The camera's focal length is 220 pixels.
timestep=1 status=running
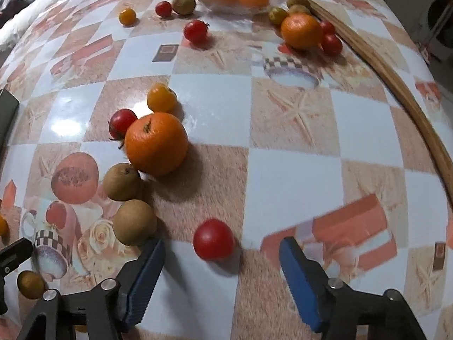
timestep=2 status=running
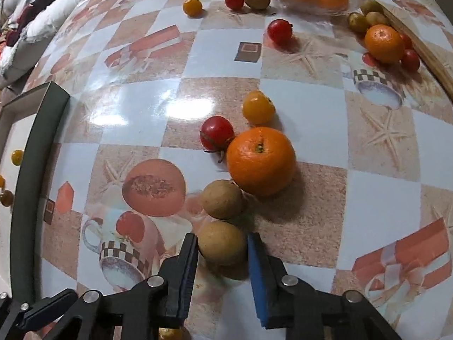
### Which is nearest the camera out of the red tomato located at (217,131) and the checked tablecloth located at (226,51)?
When the red tomato located at (217,131) and the checked tablecloth located at (226,51) are compared by distance to the camera, the closer is the red tomato.

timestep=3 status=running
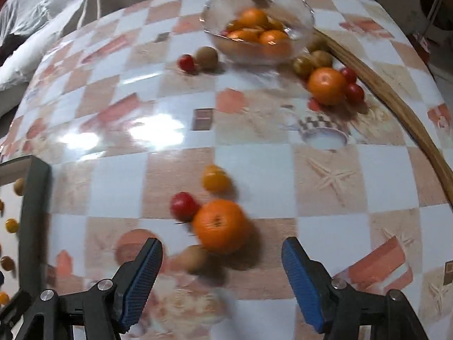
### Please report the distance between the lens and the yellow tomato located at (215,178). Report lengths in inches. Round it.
The yellow tomato located at (215,178) lies at roughly 6 inches from the camera.

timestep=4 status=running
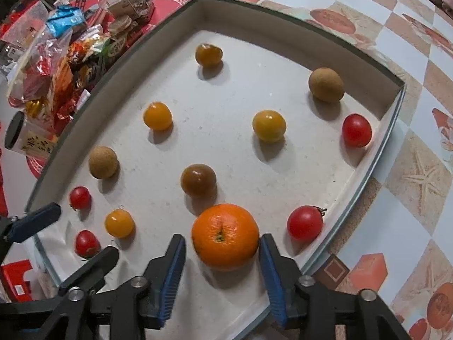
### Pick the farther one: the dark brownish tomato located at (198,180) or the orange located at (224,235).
Given the dark brownish tomato located at (198,180) and the orange located at (224,235), the farther one from the lens is the dark brownish tomato.

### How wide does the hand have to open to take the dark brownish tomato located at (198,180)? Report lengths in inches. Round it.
A gripper closing on the dark brownish tomato located at (198,180) needs an opening of about 1 inch.

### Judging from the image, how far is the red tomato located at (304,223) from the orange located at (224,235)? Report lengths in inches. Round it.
As the crow flies, the red tomato located at (304,223) to the orange located at (224,235) is 2 inches.

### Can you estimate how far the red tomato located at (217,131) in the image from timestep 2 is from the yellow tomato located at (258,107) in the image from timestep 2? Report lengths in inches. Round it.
The real-world distance between the yellow tomato located at (258,107) in the image from timestep 2 and the red tomato located at (217,131) in the image from timestep 2 is approximately 1 inch.

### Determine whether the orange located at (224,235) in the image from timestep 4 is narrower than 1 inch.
no

